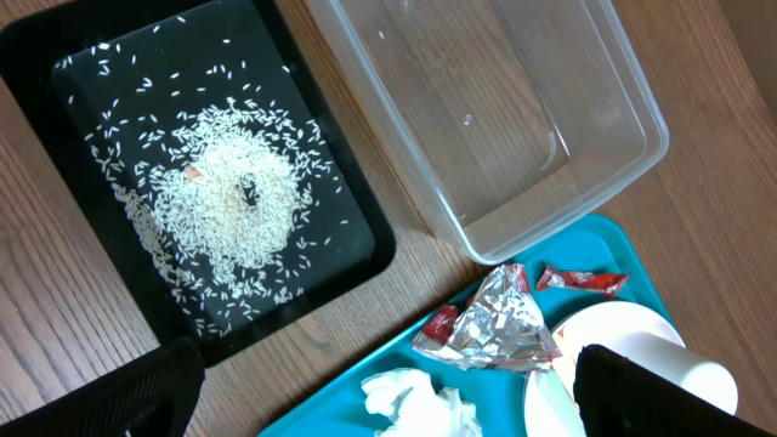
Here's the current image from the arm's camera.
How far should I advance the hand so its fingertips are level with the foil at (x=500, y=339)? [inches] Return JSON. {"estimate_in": 7.3}
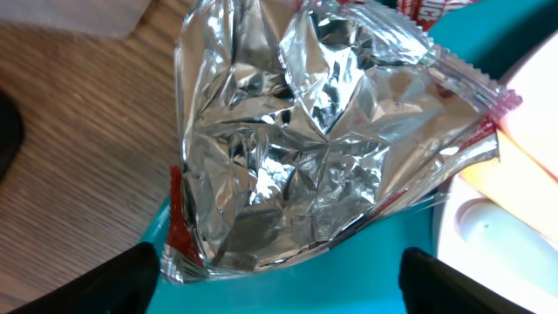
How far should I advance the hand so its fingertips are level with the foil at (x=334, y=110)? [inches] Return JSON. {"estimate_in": 0.5}
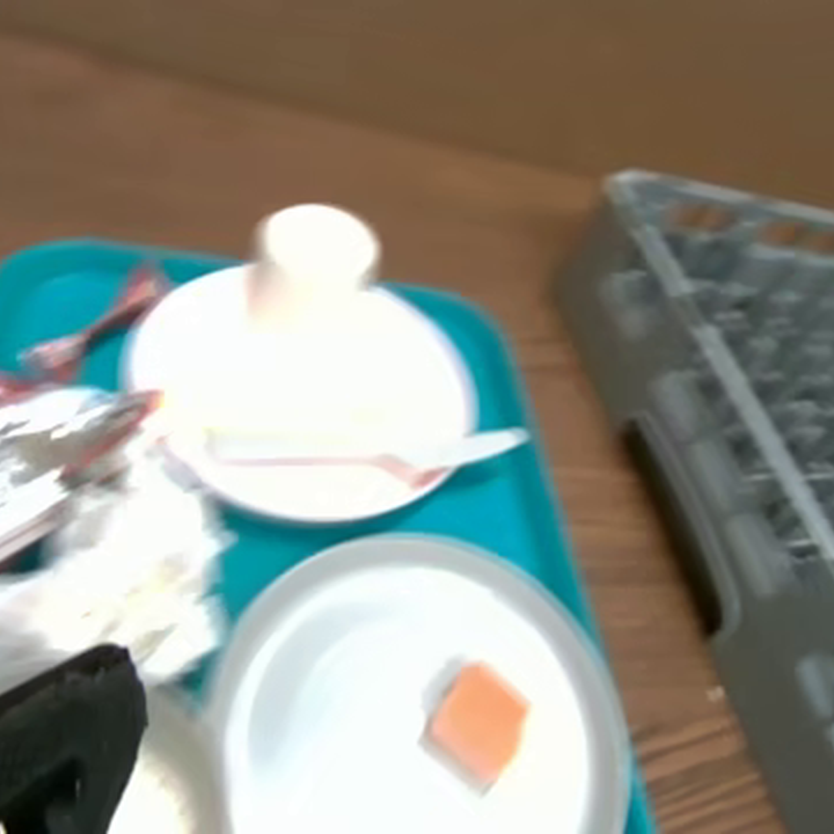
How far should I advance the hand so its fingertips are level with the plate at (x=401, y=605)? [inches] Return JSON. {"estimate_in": 8.6}
